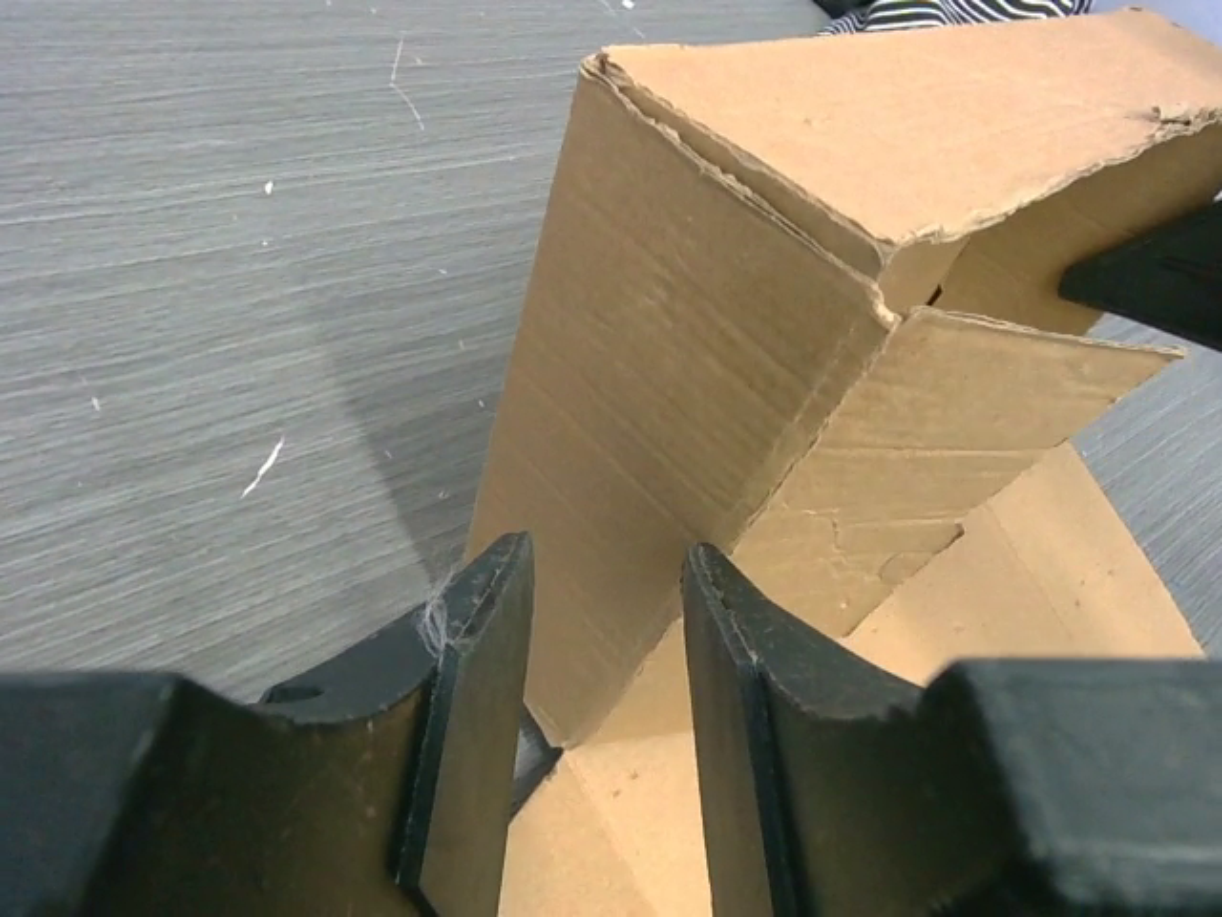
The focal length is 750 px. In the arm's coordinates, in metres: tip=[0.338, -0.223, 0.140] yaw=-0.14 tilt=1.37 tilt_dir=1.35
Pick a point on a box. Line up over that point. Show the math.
Box: pixel (799, 352)
Spot straight below the gripper: (465, 667)
Gap right in the image ≈ 0.018 m
Gap up in the image ≈ 0.022 m
Image right, in the arm's axes = (cos(yaw), sin(yaw)) = (cos(-0.14), sin(-0.14)) = (0.990, -0.140)
Image up, in the arm's axes = (-sin(yaw), cos(yaw)) = (0.140, 0.990)
Move = gap right · image right + gap up · image up = 0.018 · (0.990, -0.140) + 0.022 · (0.140, 0.990) = (0.021, 0.019) m
Goal = tip + move = (0.338, -0.223) + (0.021, 0.019) = (0.359, -0.204) m
Length of the move = √(0.021² + 0.019²) = 0.028 m
Lined up already (within 0.02 m)? 0.028 ≥ 0.02, so no
